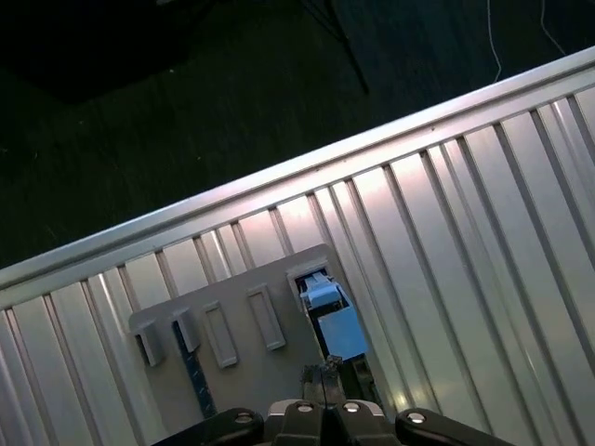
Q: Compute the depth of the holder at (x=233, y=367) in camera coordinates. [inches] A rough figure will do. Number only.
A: 13
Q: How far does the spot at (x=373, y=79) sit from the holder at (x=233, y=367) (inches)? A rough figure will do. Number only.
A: 43
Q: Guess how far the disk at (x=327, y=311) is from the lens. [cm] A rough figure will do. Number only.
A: 20
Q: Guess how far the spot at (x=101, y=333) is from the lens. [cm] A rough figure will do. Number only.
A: 36
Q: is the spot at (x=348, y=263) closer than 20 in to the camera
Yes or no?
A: Yes.
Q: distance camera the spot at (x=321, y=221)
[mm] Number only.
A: 361
